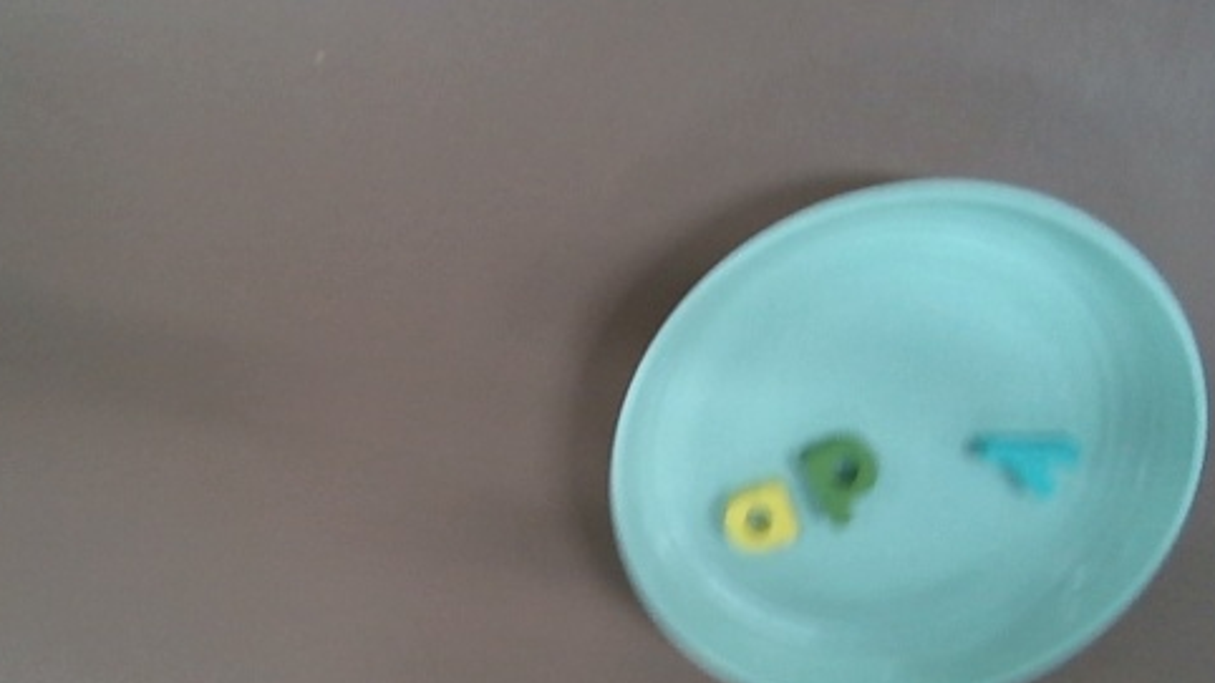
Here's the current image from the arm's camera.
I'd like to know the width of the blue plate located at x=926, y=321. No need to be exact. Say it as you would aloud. twenty centimetres
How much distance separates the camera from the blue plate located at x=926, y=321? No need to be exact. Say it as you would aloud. thirty-four centimetres
